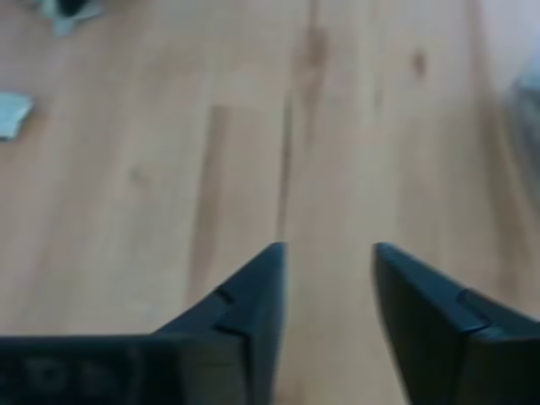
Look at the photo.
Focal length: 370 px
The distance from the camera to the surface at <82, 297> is 18.2cm.
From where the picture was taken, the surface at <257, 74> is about 22.2cm away.
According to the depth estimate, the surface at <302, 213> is 19.5cm from the camera.
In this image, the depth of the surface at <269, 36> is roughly 23.1cm.
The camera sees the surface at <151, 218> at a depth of 19.4cm.
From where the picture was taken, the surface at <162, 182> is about 20.0cm away.
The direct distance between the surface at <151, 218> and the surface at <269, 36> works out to 13.3cm.
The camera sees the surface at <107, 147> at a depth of 20.6cm.
